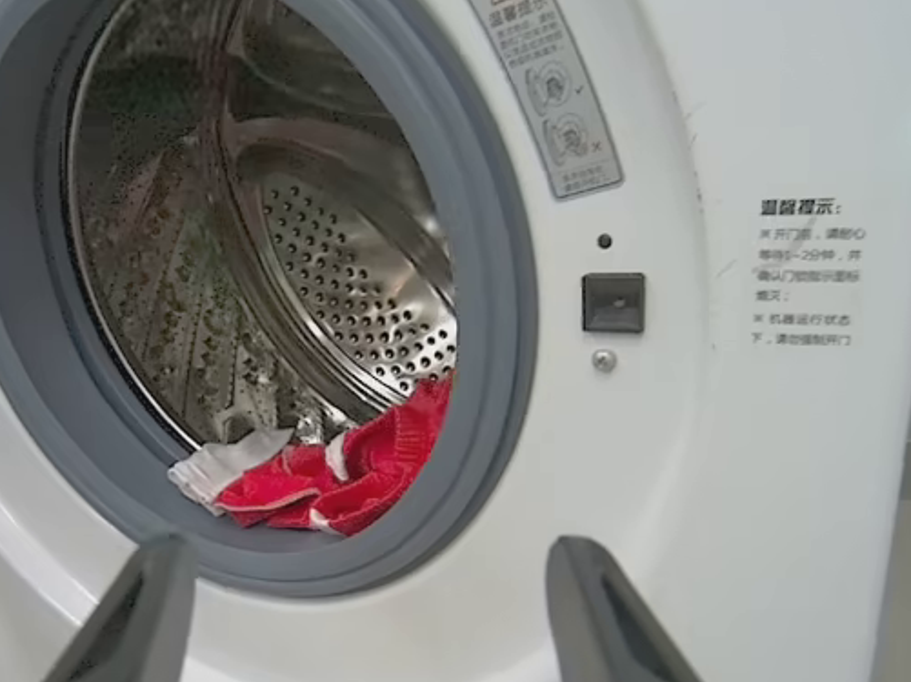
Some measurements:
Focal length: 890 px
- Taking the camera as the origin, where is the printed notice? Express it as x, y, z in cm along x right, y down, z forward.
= (14.6, -5.5, 27.1)
